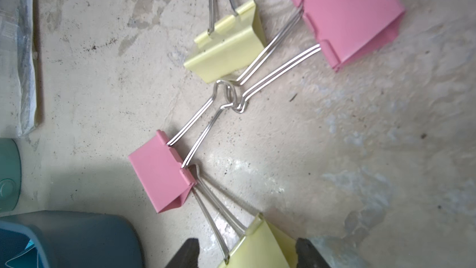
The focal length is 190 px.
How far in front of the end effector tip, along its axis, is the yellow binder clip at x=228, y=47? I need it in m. 0.063 m.
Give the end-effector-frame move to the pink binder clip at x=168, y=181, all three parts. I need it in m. Left: 0.059 m / up: 0.002 m / forward: 0.050 m.
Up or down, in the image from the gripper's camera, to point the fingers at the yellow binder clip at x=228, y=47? Up.
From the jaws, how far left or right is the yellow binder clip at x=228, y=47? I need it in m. Left: 0.012 m.
